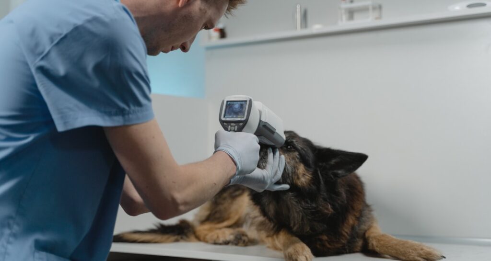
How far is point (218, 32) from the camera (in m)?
2.975
